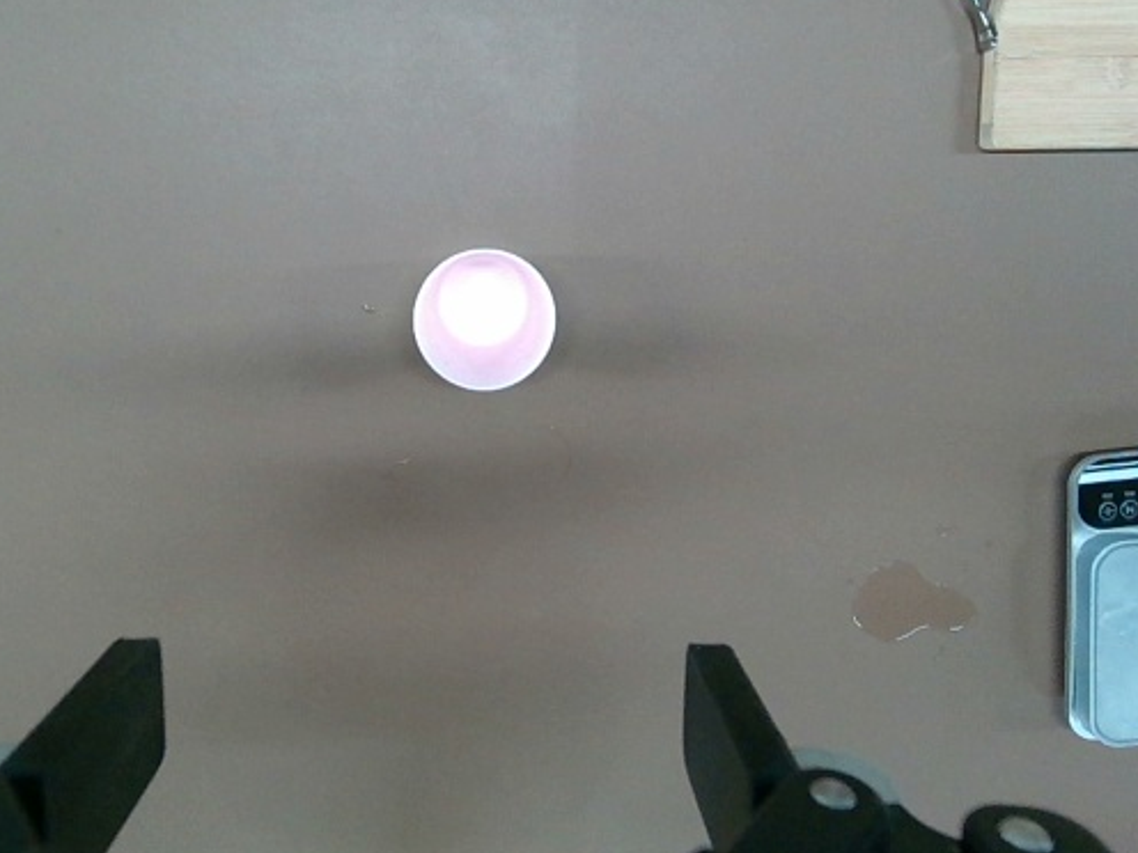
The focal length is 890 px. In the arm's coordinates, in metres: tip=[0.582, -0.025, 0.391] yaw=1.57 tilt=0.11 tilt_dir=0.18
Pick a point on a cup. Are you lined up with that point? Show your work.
Cup: pixel (485, 319)
Spot straight below the gripper: (455, 309)
Error right in the image ≈ 0.018 m
Error up in the image ≈ -0.007 m
Image right, in the arm's axes = (cos(yaw), sin(yaw)) = (cos(1.57), sin(1.57)) = (0.001, 1.000)
Image up, in the arm's axes = (-sin(yaw), cos(yaw)) = (-1.000, 0.001)
Move = error right × image right + error up × image up = 0.018 × (0.001, 1.000) + (-0.007) × (-1.000, 0.001) = (0.007, 0.018) m
New position = tip + move = (0.582, -0.025) + (0.007, 0.018) = (0.589, -0.007) m
Length of the move = √(0.007² + 0.018²) = 0.019 m
Lined up (within 0.02 m)? 0.019 < 0.02, so yes
